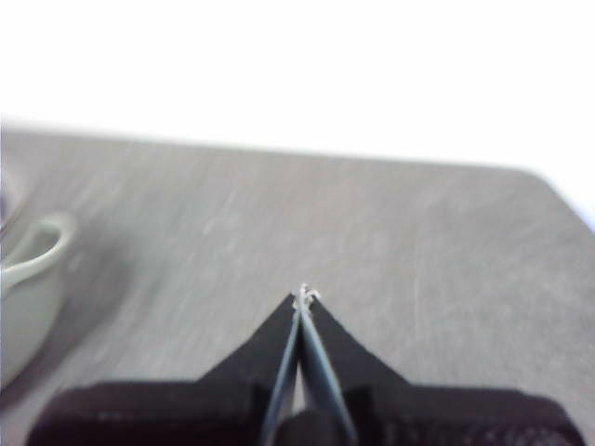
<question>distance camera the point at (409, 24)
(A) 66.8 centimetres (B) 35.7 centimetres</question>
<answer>(A) 66.8 centimetres</answer>
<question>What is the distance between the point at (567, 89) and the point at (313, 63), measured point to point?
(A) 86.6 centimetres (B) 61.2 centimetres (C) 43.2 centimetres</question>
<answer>(C) 43.2 centimetres</answer>
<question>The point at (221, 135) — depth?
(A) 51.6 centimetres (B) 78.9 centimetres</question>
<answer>(B) 78.9 centimetres</answer>
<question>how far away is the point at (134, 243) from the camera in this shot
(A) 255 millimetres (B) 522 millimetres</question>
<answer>(B) 522 millimetres</answer>
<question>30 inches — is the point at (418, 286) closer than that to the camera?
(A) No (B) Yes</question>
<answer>(B) Yes</answer>
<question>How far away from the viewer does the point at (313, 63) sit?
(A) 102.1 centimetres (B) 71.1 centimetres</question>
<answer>(B) 71.1 centimetres</answer>
